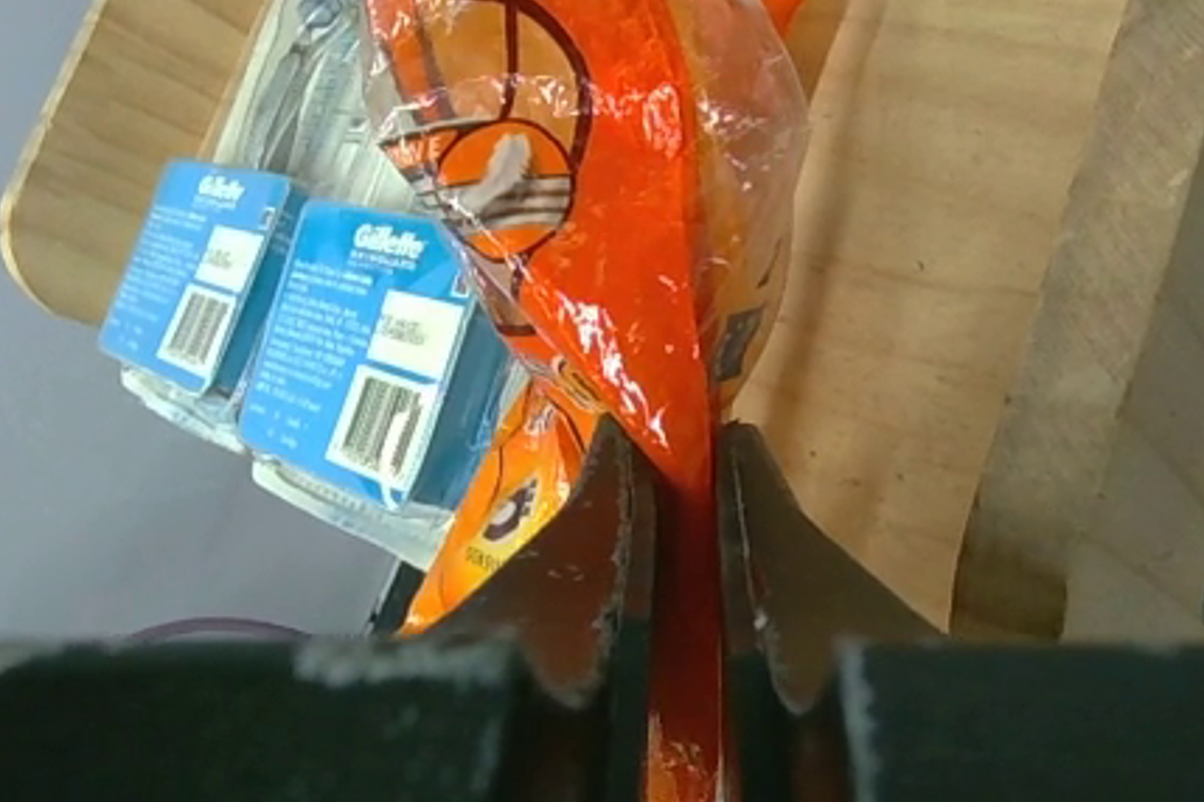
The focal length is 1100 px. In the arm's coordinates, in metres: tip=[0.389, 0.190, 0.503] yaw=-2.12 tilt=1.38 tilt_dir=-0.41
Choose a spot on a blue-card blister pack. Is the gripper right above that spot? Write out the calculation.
Blue-card blister pack: pixel (377, 371)
Going straight down, the gripper lands at: (691, 429)
Error right in the image: about -0.128 m
Error up in the image: about 0.053 m
Image right, in the arm's axes = (cos(yaw), sin(yaw)) = (cos(-2.12), sin(-2.12)) = (-0.522, -0.853)
Image up, in the arm's axes = (-sin(yaw), cos(yaw)) = (0.853, -0.522)
Move = error right * image right + error up * image up = -0.128 * (-0.522, -0.853) + 0.053 * (0.853, -0.522) = (0.112, 0.082) m
Goal = tip + move = (0.389, 0.190) + (0.112, 0.082) = (0.501, 0.272) m
Length of the move = sqrt(0.112^2 + 0.082^2) = 0.139 m
Lined up (within 0.02 m)? 0.139 >= 0.02, so no
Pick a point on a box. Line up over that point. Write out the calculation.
Box: pixel (1152, 343)
Going straight down, the gripper lands at: (691, 429)
Error right in the image: about 0.058 m
Error up in the image: about 0.003 m
Image right, in the arm's axes = (cos(yaw), sin(yaw)) = (cos(-2.12), sin(-2.12)) = (-0.522, -0.853)
Image up, in the arm's axes = (-sin(yaw), cos(yaw)) = (0.853, -0.522)
Move = error right * image right + error up * image up = 0.058 * (-0.522, -0.853) + 0.003 * (0.853, -0.522) = (-0.028, -0.051) m
Goal = tip + move = (0.389, 0.190) + (-0.028, -0.051) = (0.361, 0.139) m
Length of the move = sqrt((-0.028)^2 + (-0.051)^2) = 0.058 m
Lined up before moving (within 0.02 m)? 0.058 >= 0.02, so no
